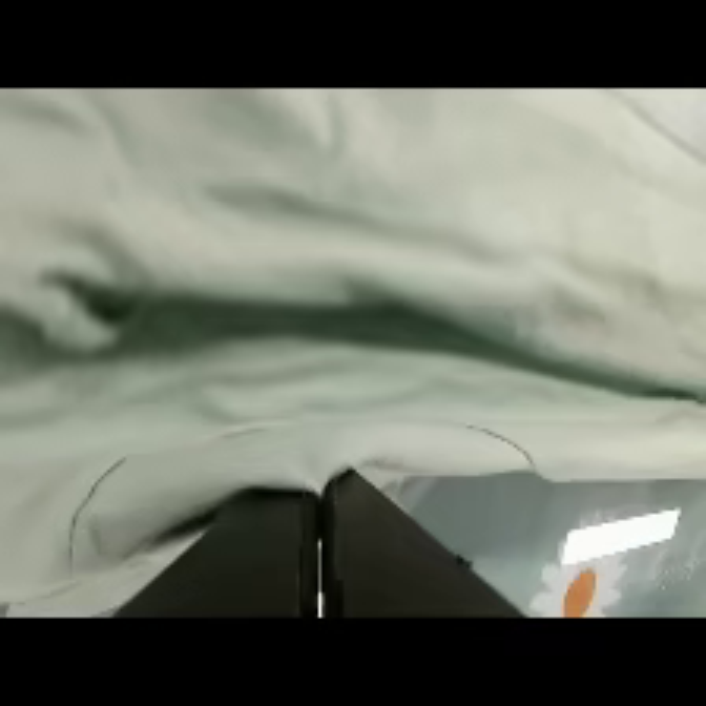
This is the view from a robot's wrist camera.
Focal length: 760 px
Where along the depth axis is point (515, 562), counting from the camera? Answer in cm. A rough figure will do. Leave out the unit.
46
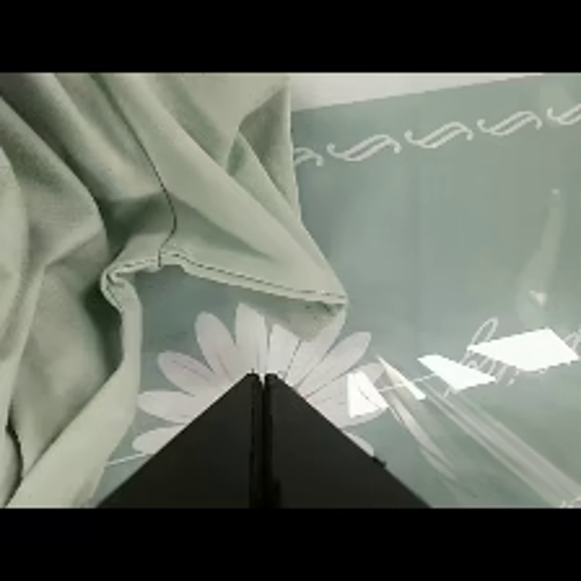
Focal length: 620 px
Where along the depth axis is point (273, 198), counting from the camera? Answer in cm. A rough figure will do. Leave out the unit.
25
